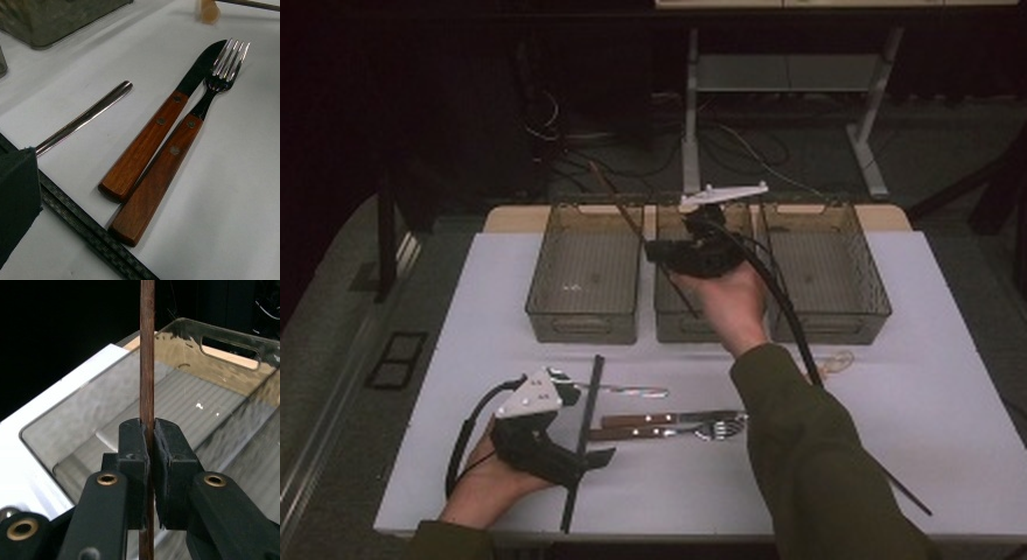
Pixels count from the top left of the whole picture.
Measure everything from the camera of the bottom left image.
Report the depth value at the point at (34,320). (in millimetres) 746
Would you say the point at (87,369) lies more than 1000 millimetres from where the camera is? no
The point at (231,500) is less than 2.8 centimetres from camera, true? no
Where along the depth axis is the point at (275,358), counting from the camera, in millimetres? 286
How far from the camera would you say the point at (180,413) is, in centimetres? 33.2
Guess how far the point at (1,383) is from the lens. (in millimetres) 741
